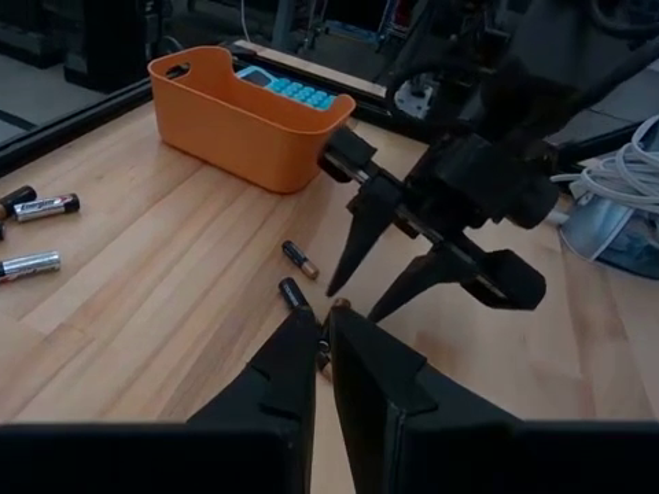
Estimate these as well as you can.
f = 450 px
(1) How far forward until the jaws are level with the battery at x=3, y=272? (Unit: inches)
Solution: 7.3 in.
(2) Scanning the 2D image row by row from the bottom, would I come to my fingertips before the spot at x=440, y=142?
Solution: Yes.
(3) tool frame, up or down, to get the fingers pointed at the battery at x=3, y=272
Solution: Down.
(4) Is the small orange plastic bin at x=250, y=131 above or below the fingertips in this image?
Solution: Above.
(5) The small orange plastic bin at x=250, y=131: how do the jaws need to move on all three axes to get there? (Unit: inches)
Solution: Left by 1.4 in, up by 0.7 in and forward by 13.5 in.
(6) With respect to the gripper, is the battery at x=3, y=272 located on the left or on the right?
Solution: Left.
